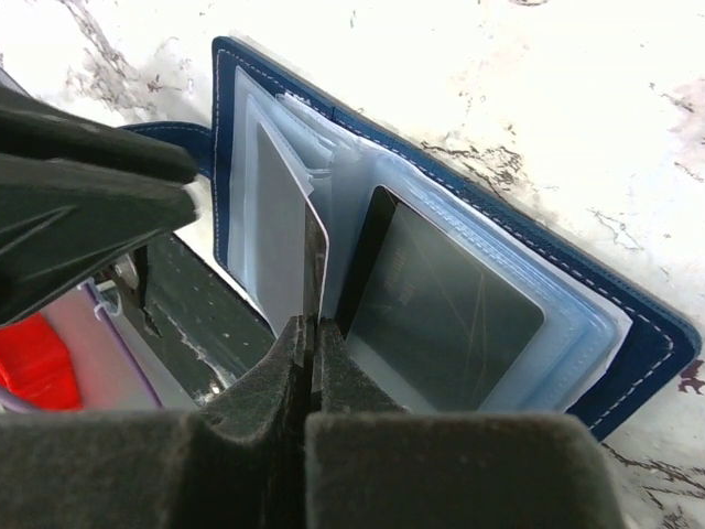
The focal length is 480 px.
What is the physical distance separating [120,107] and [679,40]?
9.65 inches

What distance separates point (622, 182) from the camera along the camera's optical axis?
0.10m

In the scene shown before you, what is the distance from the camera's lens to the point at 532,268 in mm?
106

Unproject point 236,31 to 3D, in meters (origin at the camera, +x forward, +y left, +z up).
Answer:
(0.159, 0.039, 0.078)

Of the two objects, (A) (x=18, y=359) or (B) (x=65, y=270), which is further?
(A) (x=18, y=359)

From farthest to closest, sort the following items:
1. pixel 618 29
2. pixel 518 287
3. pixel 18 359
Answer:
pixel 18 359 → pixel 518 287 → pixel 618 29

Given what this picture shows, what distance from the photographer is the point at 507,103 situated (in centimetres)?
10.5

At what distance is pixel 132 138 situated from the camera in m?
0.16

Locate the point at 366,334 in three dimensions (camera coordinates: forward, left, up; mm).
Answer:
(156, -4, -23)

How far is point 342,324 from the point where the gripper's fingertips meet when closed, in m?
0.02

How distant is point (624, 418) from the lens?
10.6cm

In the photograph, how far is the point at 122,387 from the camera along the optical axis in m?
0.47

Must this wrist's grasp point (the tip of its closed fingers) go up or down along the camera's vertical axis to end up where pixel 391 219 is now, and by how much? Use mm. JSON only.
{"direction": "up", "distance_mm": 32}

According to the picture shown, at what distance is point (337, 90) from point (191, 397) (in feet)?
0.83

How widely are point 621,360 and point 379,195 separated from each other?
0.07 metres

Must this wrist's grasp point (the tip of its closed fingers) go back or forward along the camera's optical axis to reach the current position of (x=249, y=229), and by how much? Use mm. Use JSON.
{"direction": "forward", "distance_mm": 33}

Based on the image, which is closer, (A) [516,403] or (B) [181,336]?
(A) [516,403]

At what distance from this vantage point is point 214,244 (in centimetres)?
21.1

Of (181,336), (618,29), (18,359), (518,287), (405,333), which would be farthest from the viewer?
(18,359)

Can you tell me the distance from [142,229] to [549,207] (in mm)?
125

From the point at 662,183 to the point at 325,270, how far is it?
8.5 centimetres

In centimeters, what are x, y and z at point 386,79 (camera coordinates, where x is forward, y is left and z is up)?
(12.5, -0.9, 4.8)

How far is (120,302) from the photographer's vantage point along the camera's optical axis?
0.36m

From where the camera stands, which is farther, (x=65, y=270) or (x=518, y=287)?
(x=65, y=270)

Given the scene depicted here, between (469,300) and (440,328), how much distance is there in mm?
15

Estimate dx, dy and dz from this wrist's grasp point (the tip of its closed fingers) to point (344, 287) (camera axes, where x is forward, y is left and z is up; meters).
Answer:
(0.005, -0.008, 0.013)

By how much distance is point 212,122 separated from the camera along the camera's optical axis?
7.47 inches
